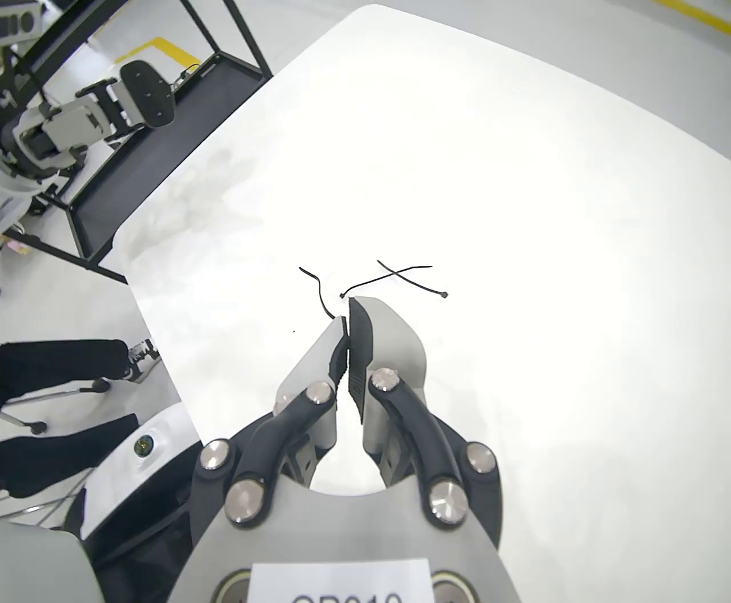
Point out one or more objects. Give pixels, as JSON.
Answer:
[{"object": "held zip tie", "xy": [320, 290]}]

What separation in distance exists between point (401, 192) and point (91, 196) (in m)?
1.099

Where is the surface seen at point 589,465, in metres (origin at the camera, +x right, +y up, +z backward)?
(0.181, -0.119, -0.202)

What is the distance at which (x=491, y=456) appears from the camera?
0.069 meters

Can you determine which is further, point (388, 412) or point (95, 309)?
point (95, 309)

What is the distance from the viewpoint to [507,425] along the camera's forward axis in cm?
22.5

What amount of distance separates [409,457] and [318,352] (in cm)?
4.8

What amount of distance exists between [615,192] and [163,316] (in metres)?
0.533

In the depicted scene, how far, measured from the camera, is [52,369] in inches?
27.29

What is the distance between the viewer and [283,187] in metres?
0.357

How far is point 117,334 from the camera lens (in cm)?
108.1

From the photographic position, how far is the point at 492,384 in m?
0.236

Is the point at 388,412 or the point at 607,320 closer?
the point at 388,412

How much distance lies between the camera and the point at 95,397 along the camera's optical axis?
1.024m

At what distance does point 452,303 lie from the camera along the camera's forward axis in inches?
10.35

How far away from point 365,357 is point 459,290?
0.199 metres

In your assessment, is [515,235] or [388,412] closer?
[388,412]

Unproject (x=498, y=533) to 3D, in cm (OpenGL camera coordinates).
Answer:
(3.1, -4.9, -5.9)
